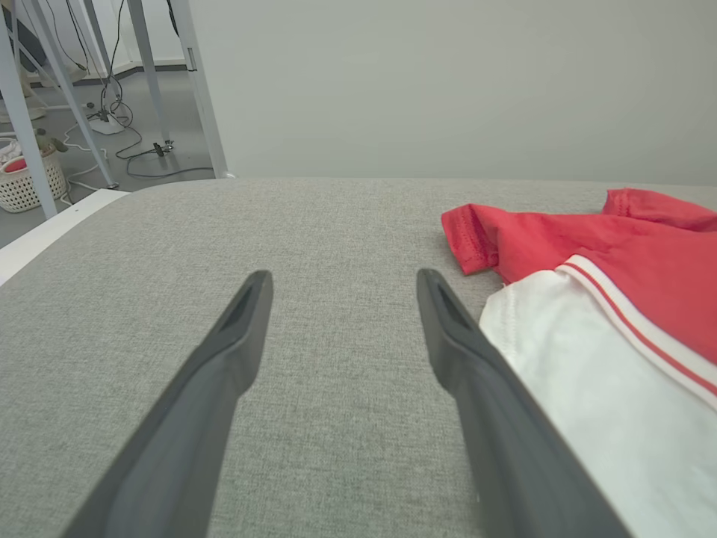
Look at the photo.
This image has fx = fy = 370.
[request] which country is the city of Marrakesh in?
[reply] Marrakesh is in Morocco.
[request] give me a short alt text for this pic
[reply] Gripper fingers above a grey surface beside a red and white garment.
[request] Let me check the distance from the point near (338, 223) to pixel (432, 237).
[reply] 0.076 m.
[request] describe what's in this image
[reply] A gripper's two dark fingers reach over a grey fabric-like surface with a red and white garment on the right, a pale panel behind it, and cables and a white basket on the floor at the upper left.
